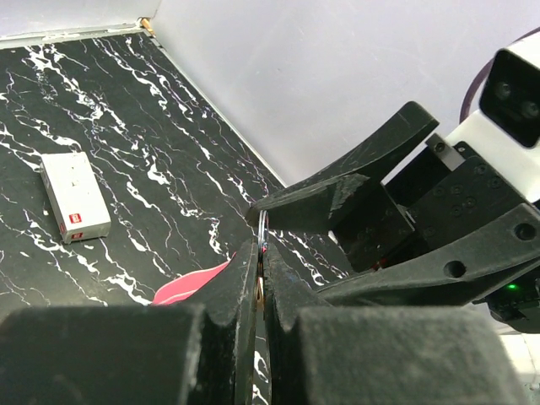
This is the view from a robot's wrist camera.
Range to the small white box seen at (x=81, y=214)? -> I'd estimate 40.6 cm.
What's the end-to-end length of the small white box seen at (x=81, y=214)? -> I make the small white box seen at (x=81, y=214) about 11.8 cm.
